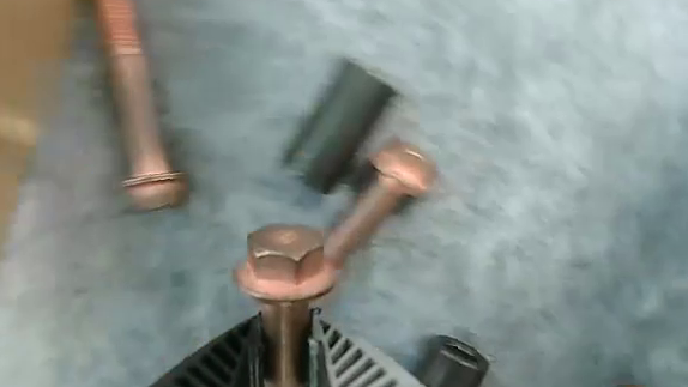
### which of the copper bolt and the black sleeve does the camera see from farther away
The black sleeve

